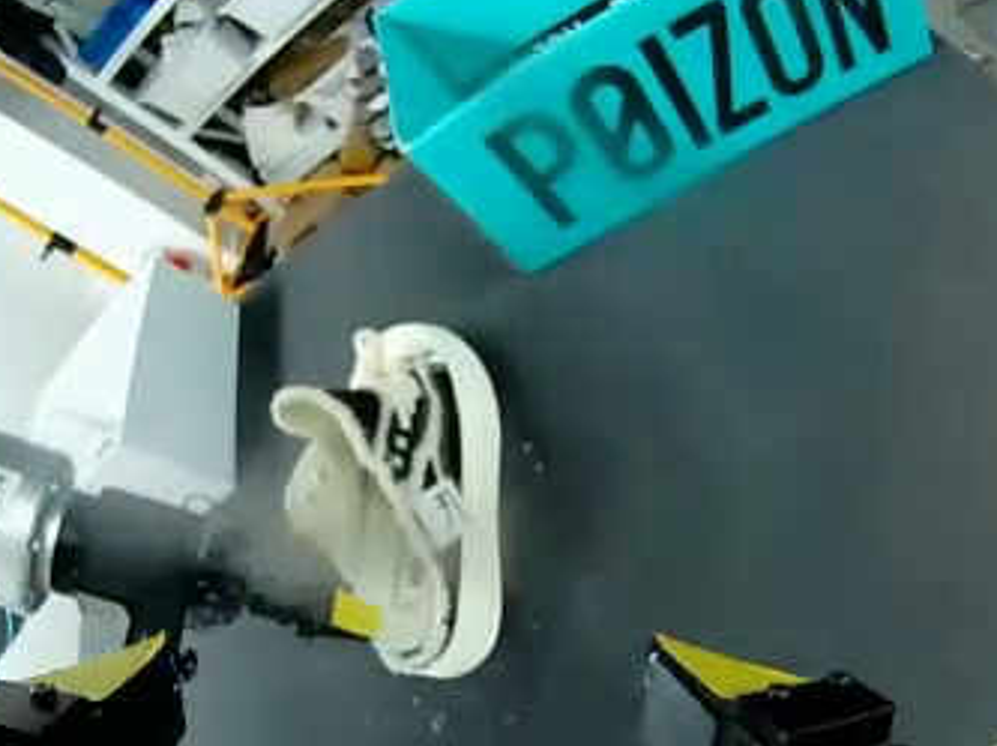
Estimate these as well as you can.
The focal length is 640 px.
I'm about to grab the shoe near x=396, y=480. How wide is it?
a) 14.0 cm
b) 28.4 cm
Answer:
a)
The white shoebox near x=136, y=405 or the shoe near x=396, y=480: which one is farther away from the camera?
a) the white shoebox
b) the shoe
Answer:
a)
